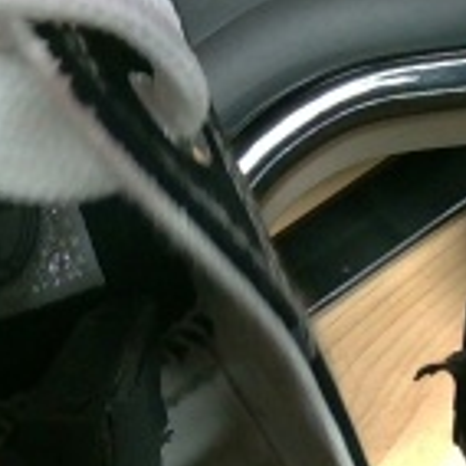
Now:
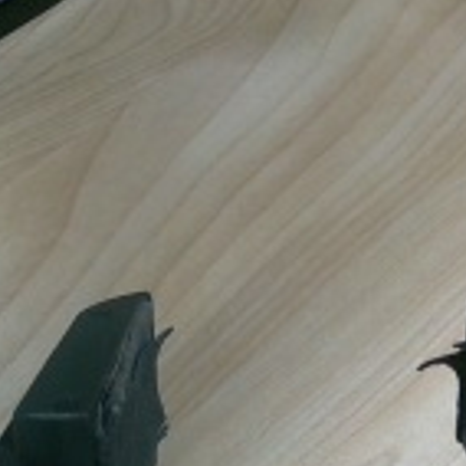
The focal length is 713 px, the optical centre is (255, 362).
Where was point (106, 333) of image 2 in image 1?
on the gripper
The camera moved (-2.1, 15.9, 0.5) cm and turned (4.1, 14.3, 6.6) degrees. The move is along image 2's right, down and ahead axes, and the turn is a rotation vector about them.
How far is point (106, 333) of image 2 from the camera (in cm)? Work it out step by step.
In image 1: it moves with the camera, so can't triangulate
Estimated depth ≈ 9.8 cm
